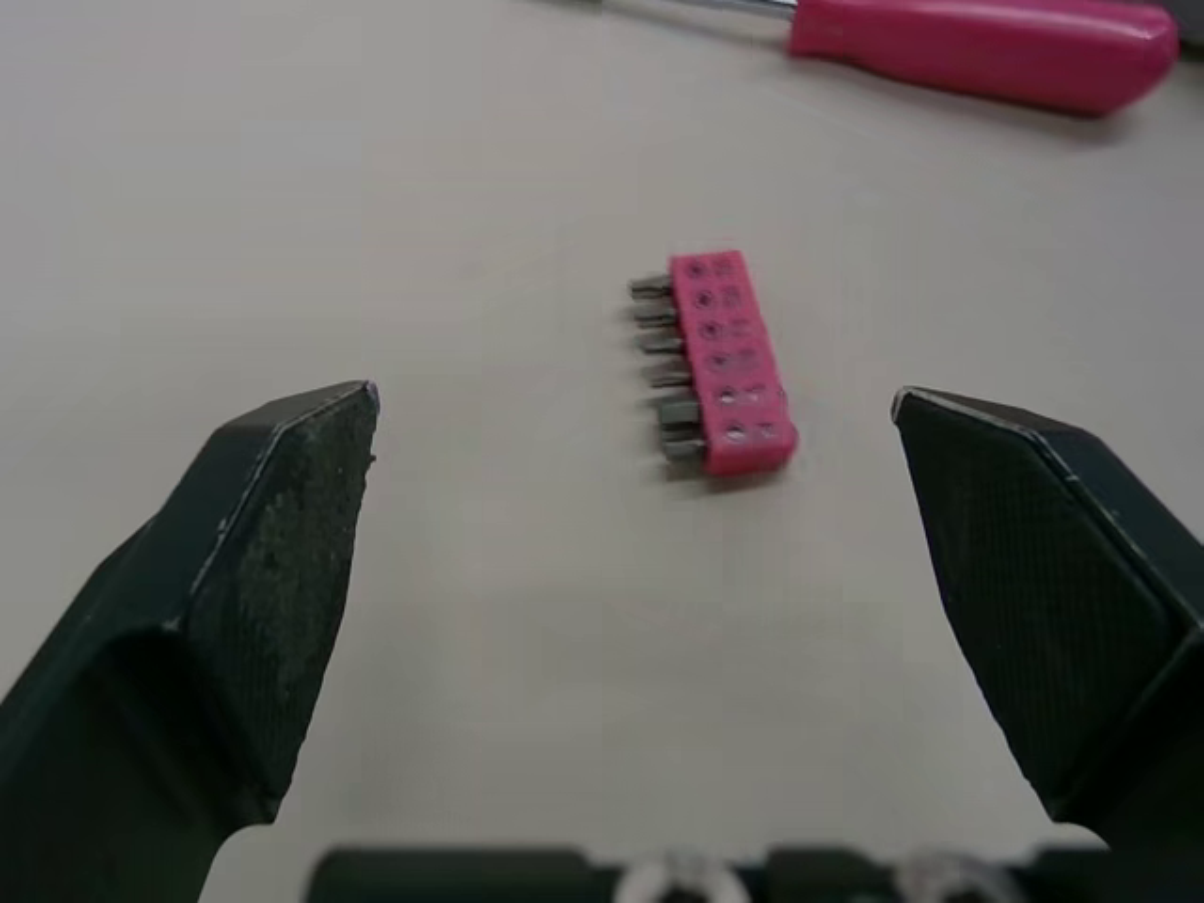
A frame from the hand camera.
A gripper closing on the dotted pink grip at pixel (749, 433) needs an opening of about 1.6 centimetres.
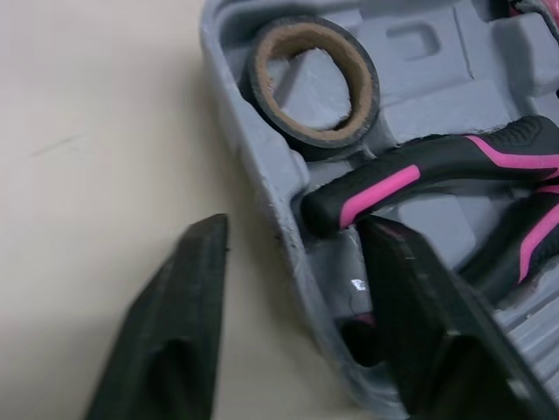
A gripper closing on the black tape roll needs an opening of about 4.2 centimetres.
